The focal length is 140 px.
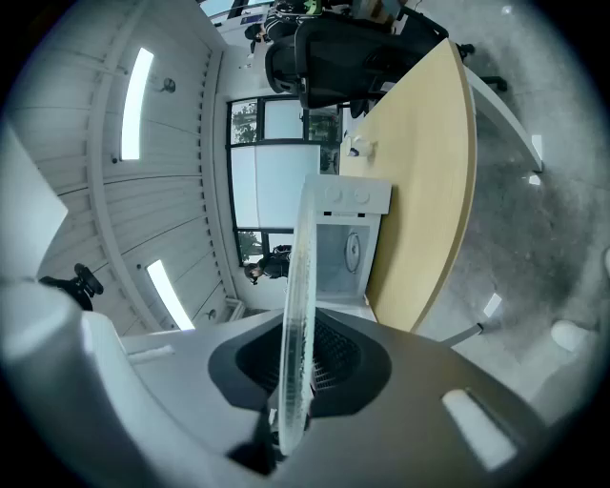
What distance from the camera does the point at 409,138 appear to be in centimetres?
24.8

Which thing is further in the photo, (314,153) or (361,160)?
(314,153)

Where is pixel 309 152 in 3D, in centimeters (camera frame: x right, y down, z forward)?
(8.0, -160.7, 237.3)

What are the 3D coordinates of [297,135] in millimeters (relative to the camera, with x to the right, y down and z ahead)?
(-127, -1900, 2276)

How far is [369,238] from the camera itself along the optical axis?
41.8 cm

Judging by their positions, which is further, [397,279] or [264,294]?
[264,294]

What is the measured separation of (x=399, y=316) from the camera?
0.989 ft

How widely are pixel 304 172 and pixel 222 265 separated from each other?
2.545 metres

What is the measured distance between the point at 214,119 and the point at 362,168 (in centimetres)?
301.8

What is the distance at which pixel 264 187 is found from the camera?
262.4 centimetres

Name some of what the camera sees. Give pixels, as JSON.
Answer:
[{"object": "plate", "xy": [298, 324]}]

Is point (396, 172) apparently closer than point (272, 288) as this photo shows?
Yes

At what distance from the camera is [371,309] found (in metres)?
0.447

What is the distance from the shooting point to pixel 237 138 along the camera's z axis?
229.8 centimetres

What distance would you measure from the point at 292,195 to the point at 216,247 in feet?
6.094

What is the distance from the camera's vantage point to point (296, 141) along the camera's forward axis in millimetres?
2312

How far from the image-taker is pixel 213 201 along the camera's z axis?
2383mm

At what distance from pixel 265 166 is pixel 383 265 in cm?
272.9
